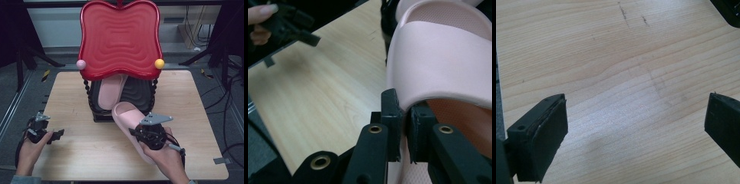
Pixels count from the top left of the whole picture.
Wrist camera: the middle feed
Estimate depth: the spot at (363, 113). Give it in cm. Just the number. 29.9
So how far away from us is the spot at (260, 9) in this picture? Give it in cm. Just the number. 28.6
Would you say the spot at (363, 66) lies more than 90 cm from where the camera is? No
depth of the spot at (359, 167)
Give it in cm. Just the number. 5.1
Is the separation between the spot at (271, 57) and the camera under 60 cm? Yes
